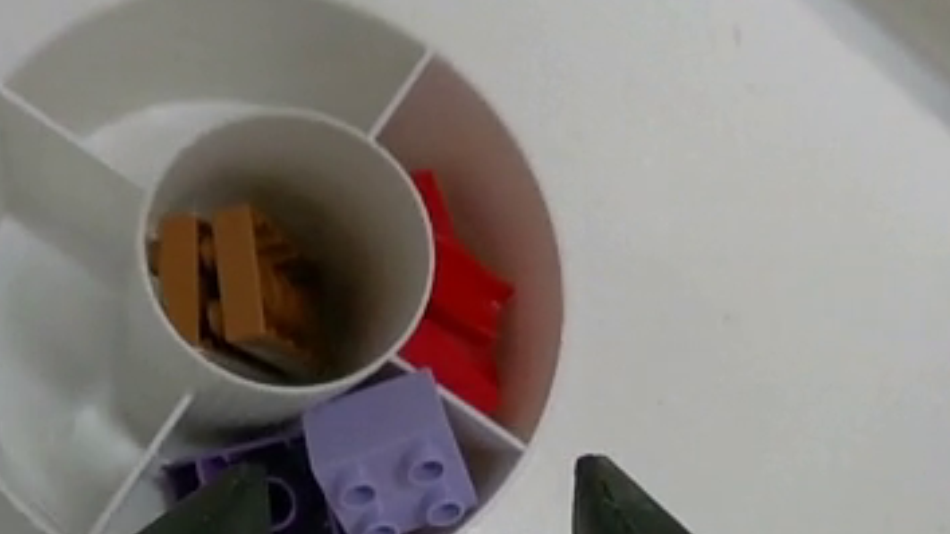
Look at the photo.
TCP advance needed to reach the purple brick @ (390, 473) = 5 centimetres.
